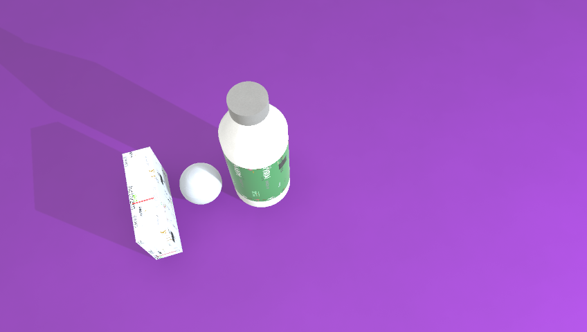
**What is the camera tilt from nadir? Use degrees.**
26 deg

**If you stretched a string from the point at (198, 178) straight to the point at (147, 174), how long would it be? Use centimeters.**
4.5 cm

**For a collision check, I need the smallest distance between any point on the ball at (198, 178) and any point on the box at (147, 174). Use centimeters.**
1.3 cm

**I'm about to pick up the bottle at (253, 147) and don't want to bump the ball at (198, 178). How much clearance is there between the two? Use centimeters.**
1.0 cm

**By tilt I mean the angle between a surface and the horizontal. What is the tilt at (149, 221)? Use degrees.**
0 deg

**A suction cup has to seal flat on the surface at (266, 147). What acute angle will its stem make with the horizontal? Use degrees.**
28 deg

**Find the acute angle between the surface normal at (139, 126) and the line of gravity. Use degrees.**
0 deg

